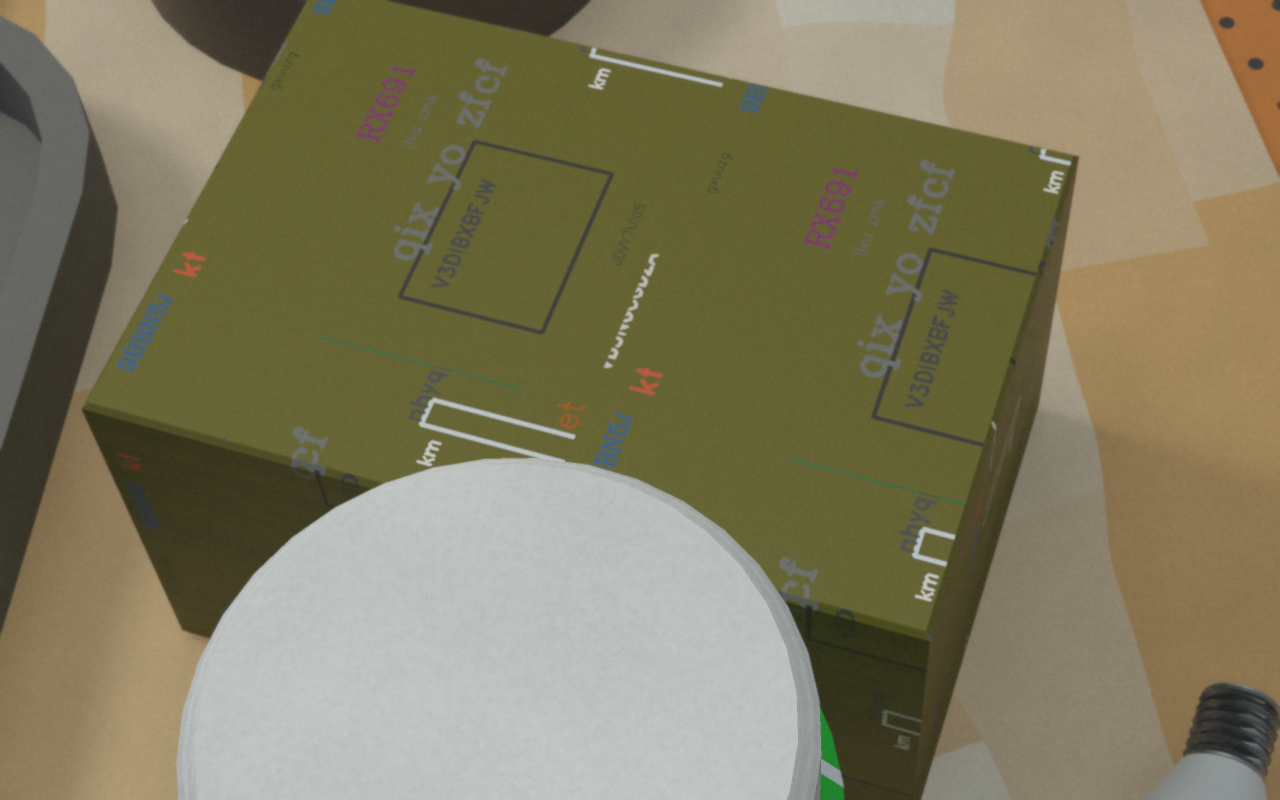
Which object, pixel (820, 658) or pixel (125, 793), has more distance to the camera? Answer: Pixel (125, 793)
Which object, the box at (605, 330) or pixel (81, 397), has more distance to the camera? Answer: Pixel (81, 397)
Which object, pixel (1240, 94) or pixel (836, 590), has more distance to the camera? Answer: Pixel (1240, 94)
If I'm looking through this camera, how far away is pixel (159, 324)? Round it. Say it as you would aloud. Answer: Thirty-two centimetres
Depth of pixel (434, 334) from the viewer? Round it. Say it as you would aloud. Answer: Thirty-one centimetres
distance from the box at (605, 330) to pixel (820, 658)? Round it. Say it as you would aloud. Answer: Five centimetres
